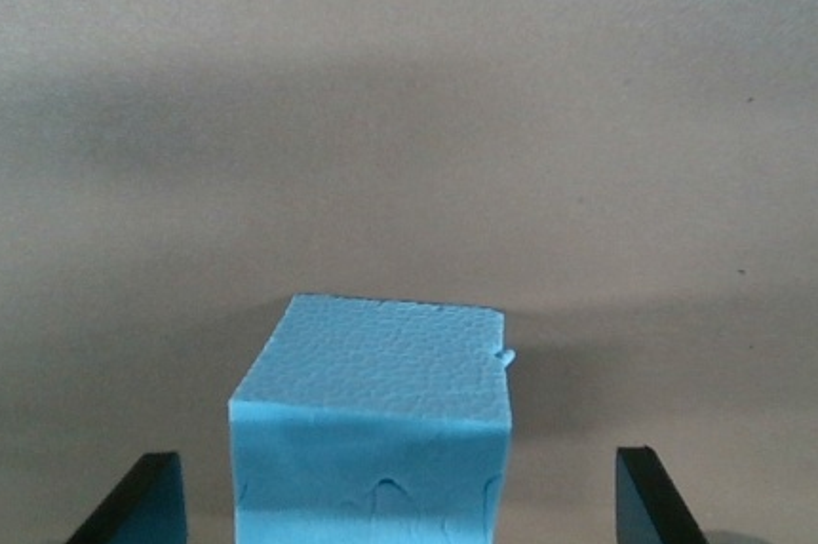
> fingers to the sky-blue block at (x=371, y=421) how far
25 millimeters away.
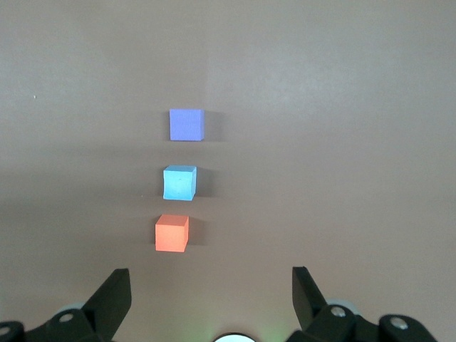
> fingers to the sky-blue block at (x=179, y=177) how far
405 millimeters away.
